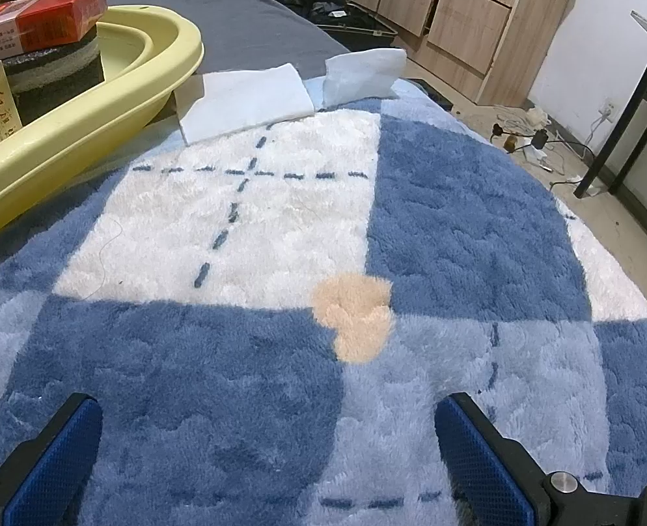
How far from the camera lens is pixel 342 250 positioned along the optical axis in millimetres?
144

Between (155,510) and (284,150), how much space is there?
5.94 inches

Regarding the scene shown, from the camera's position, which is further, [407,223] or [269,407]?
[407,223]

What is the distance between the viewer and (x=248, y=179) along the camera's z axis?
161 mm

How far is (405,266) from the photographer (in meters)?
0.143

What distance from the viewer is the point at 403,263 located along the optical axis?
14.3 centimetres

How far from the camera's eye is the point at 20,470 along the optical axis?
57mm

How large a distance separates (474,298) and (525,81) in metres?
1.812

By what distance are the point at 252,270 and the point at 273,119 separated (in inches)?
3.60

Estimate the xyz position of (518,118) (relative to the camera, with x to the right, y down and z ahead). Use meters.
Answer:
(0.851, -0.614, 1.494)

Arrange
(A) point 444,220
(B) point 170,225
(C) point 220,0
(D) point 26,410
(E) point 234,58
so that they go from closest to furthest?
(D) point 26,410 → (B) point 170,225 → (A) point 444,220 → (E) point 234,58 → (C) point 220,0

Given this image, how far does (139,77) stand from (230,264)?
0.308 ft

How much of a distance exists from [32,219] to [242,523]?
13.7 centimetres

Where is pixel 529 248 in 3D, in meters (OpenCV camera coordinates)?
(0.091, -0.007, 0.160)

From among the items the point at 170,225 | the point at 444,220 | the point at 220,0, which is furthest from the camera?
the point at 220,0

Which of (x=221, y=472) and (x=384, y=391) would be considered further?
(x=384, y=391)

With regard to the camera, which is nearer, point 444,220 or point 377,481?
point 377,481

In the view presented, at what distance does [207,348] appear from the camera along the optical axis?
0.112m

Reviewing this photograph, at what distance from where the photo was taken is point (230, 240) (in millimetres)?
140

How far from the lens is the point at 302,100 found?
196 mm

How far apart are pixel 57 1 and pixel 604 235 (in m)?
1.457

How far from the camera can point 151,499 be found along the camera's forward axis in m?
0.081

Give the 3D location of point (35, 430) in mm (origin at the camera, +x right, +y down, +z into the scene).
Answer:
(-81, 48, 85)
